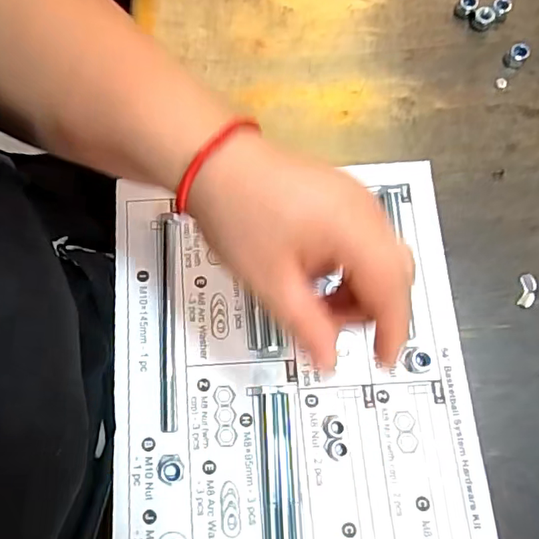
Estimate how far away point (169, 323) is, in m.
0.354
